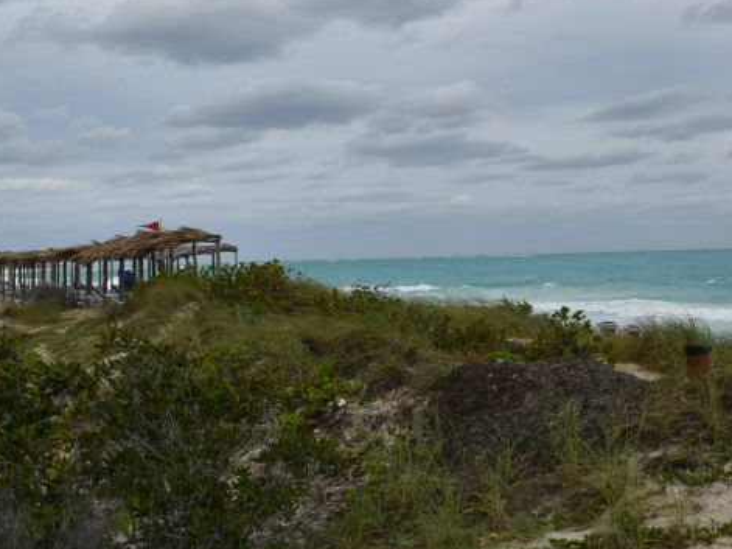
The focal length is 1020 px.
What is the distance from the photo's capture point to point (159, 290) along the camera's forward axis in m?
15.4

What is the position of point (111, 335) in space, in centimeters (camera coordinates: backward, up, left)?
(-555, -31, 135)

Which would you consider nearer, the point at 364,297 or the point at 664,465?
the point at 664,465

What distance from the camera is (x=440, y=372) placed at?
8791mm

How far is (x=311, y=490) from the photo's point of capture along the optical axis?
599 centimetres

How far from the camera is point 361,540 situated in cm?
595

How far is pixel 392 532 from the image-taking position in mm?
6019

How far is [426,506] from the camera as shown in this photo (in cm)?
628

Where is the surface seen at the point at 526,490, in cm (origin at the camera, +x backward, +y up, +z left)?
(-655, -134, -100)

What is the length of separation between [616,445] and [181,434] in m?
3.20

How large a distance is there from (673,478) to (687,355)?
209 centimetres

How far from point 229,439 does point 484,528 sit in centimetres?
176

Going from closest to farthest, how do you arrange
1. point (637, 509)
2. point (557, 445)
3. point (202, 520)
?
point (202, 520), point (637, 509), point (557, 445)

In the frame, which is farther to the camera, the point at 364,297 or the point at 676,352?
the point at 364,297

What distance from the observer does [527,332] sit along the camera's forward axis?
11266 mm

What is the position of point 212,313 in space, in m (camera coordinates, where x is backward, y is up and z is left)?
(-13.03, -0.47, 1.93)

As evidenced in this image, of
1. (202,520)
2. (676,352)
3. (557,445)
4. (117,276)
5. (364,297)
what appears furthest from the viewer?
(117,276)

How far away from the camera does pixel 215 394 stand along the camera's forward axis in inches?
198

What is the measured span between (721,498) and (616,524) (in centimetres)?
80

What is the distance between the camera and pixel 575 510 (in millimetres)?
6043

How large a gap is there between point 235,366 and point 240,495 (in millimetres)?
1395

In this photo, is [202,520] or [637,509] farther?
[637,509]

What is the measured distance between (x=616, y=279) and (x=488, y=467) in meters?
47.7
